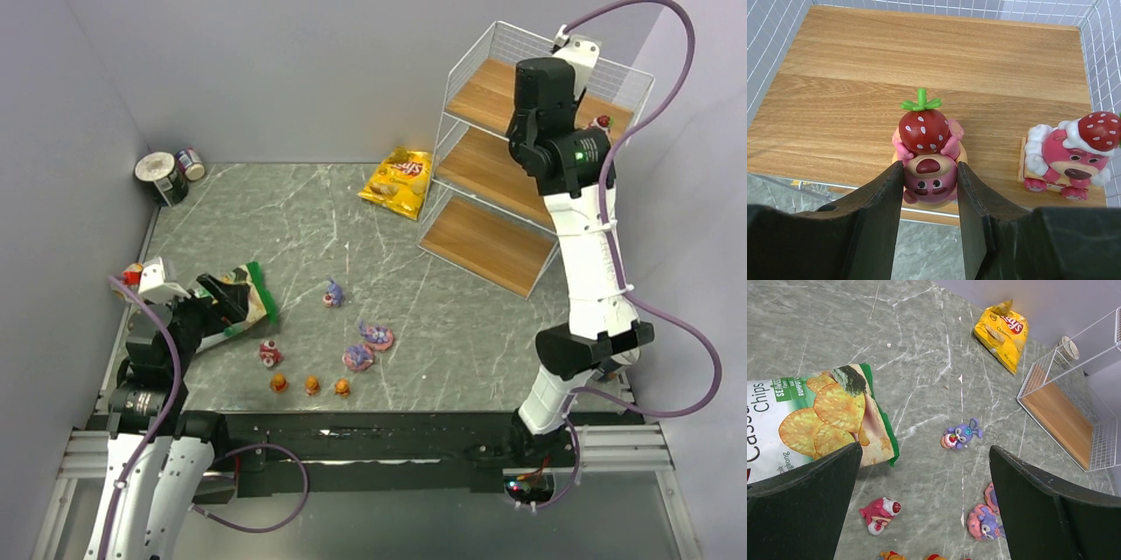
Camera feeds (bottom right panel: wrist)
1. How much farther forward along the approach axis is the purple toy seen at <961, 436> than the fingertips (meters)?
0.163 m
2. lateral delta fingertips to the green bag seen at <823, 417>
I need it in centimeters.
left by 12.2 cm
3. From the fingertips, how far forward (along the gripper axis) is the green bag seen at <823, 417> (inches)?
3.4 in
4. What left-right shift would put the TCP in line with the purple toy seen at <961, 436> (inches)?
right by 2.2 in
